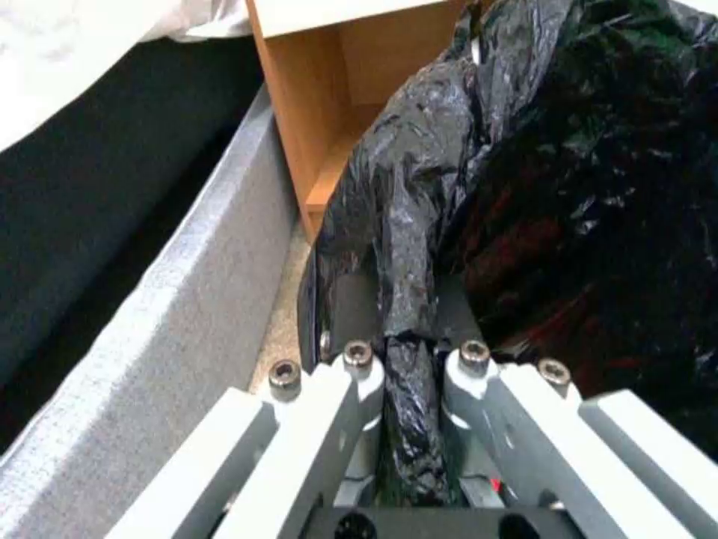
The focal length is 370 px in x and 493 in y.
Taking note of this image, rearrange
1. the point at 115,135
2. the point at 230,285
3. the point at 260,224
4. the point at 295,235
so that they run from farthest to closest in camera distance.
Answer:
the point at 295,235
the point at 260,224
the point at 230,285
the point at 115,135

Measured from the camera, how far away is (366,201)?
0.137 m

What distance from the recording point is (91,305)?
341 millimetres

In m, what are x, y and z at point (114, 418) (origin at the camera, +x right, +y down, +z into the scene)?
(-0.212, 0.097, 0.313)

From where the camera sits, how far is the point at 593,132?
16.7 cm

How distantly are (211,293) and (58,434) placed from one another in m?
0.174

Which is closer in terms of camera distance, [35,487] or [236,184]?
[35,487]

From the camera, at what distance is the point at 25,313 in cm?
28.7

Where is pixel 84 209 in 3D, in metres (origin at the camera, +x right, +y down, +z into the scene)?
(-0.252, -0.041, 0.330)

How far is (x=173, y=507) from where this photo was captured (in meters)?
0.066

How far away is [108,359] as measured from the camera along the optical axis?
0.323m

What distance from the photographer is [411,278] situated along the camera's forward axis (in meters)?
0.111

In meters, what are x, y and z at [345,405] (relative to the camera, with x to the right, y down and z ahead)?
(-0.003, 0.024, 0.088)

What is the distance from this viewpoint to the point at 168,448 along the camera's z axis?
1.209ft

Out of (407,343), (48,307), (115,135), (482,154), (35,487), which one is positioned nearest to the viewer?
(407,343)

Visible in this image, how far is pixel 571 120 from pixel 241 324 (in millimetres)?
423

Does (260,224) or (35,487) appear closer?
(35,487)

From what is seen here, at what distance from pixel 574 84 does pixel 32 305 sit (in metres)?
0.390

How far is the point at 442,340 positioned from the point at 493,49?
0.298 ft

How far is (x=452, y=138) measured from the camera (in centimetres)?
12.9

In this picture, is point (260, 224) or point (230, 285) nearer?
point (230, 285)

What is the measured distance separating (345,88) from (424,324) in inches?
29.59

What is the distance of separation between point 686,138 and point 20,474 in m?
0.442
